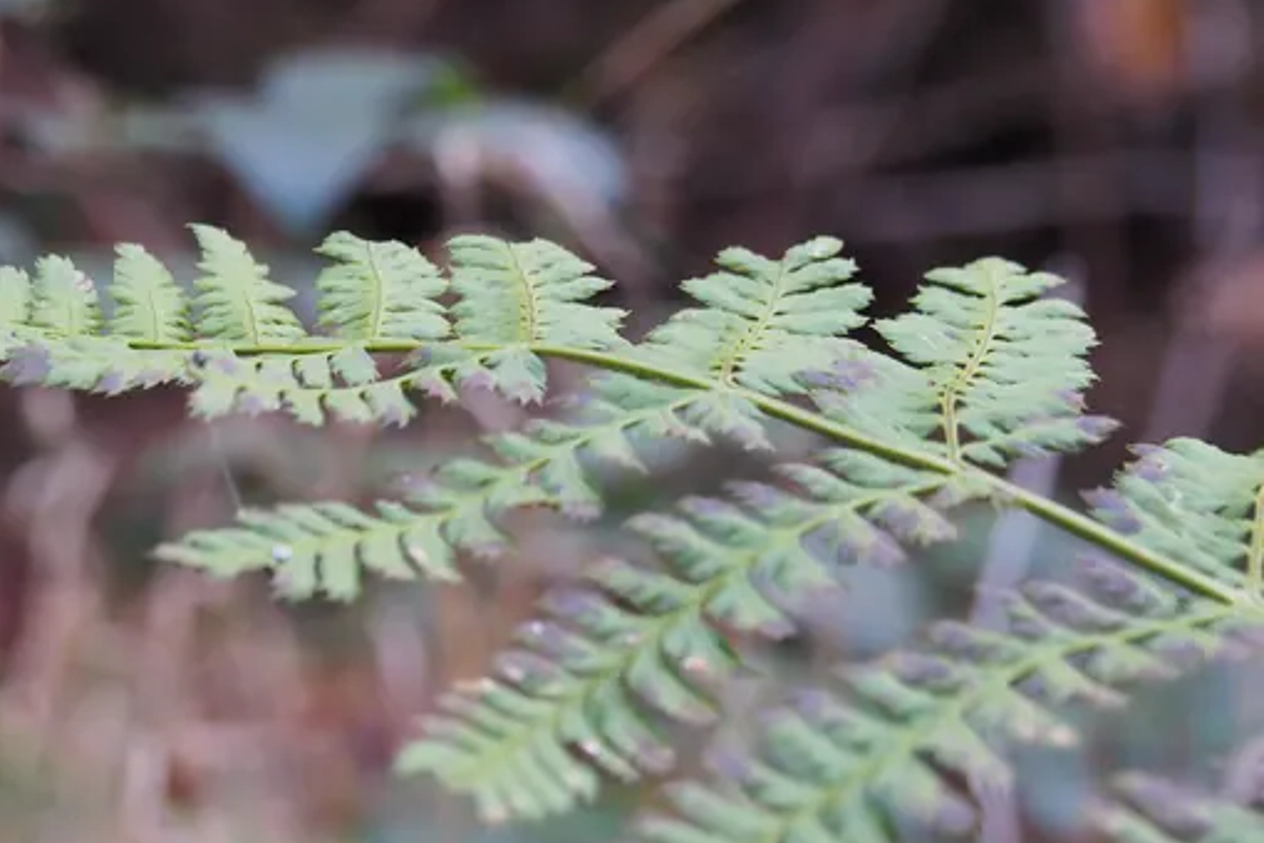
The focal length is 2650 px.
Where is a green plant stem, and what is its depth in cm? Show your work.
Position in the image: (846, 440)
Opposite edges: (221, 350), (1262, 569)
Size in pixels = sqrt((1262 - 221)**2 + (569 - 350)**2) = 1064 px
True size ~ 10.1 cm
Depth = focal length * true size / size in pixels = 2650 * 10.1 / 1064 = 25.2 cm
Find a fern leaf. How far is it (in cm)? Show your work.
Position in the image: (662, 633)
Opposite edges: (444, 782), (915, 469)
Size in pixels = sqrt((915 - 444)**2 + (782 - 469)**2) = 566 px
True size ~ 5.2 cm
Depth = focal length * true size / size in pixels = 2650 * 5.2 / 566 = 24.3 cm
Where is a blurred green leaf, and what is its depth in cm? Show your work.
Position in the image: (316, 125)
Opposite edges: (236, 174), (432, 55)
Size in pixels = sqrt((432 - 236)**2 + (174 - 55)**2) = 229 px
True size ~ 4.3 cm
Depth = focal length * true size / size in pixels = 2650 * 4.3 / 229 = 49.8 cm
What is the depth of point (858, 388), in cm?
26.4
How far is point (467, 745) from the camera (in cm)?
23.7
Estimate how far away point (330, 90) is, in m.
0.51
